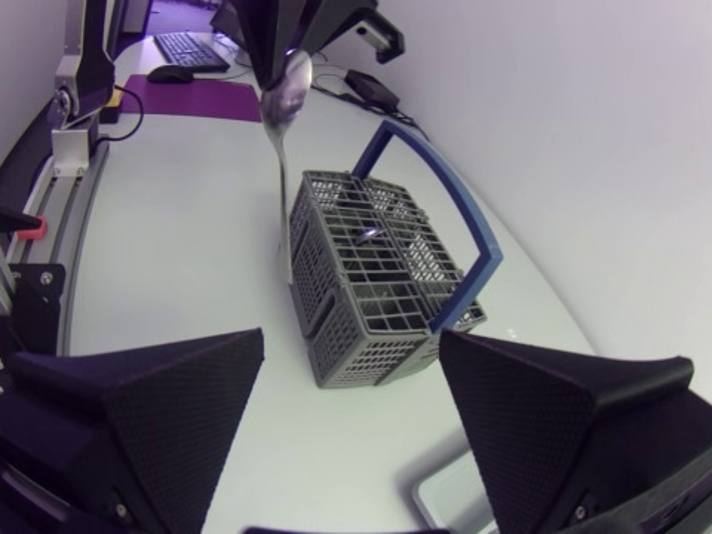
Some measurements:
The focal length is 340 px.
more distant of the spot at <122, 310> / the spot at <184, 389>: The spot at <122, 310>.
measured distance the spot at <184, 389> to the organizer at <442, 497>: 13.3 in.
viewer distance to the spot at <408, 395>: 14.5 in.
